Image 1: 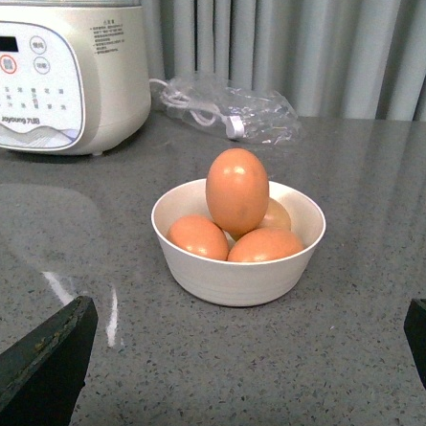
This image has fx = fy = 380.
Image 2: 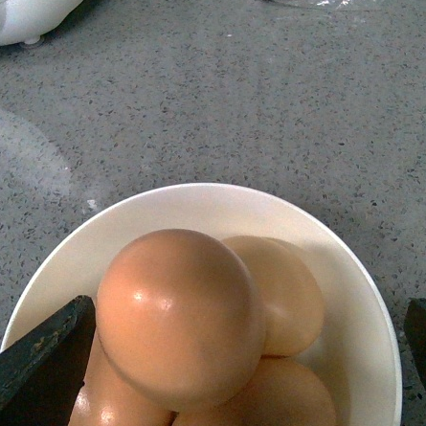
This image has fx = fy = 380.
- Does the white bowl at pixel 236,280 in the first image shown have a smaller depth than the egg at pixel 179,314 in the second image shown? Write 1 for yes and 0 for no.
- 0
